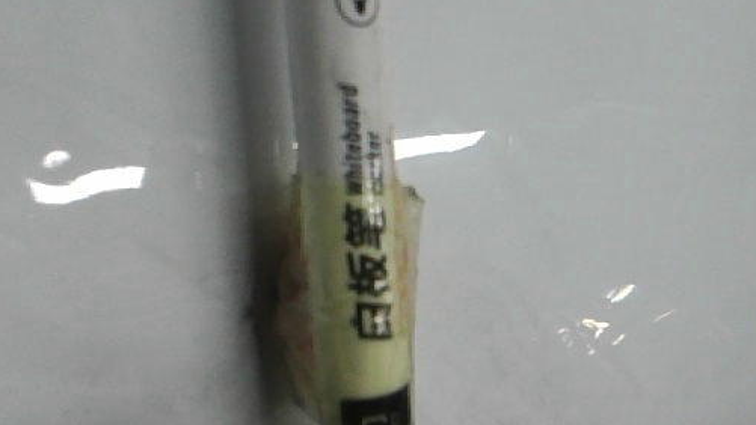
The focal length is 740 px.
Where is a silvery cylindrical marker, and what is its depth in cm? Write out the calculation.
Location: (352, 196)
Opposite edges: (313, 310), (408, 302)
Span in the image = √((408 - 313)² + (310 - 302)²) = 95 px
True span ≈ 1.4 cm
Distance = focal length · true span / span in the image = 740 · 1.4 / 95 = 10.9 cm
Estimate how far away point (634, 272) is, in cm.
17.6
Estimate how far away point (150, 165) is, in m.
0.104
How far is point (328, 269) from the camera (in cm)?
10.3
